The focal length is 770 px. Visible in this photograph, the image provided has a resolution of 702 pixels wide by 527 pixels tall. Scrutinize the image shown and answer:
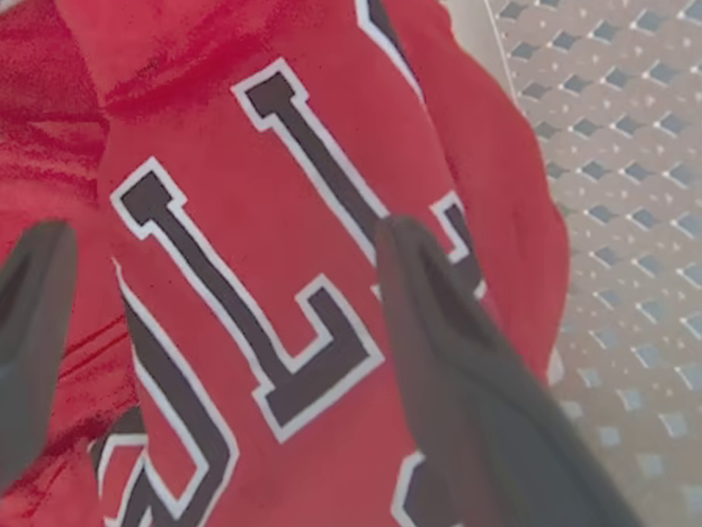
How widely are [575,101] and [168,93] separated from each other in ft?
0.39

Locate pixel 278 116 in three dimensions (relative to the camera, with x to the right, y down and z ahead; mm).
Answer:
(-15, -30, 157)

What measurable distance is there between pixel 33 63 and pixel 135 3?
0.119 ft

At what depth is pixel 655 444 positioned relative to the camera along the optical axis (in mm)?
206

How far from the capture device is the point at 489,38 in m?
0.24

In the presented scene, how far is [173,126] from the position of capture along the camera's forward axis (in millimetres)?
156

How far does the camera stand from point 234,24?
0.16m

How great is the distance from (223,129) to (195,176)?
0.038 feet

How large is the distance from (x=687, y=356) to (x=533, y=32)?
95mm

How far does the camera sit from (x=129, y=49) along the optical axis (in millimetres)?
148

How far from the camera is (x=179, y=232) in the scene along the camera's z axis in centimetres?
15.2

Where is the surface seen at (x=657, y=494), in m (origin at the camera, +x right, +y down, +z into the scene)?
(0.071, 0.054, 0.199)

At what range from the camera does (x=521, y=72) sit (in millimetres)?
236

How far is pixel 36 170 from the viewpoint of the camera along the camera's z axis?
6.30 inches

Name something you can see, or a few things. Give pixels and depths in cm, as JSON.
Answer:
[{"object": "jersey", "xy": [248, 168], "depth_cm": 15.5}]
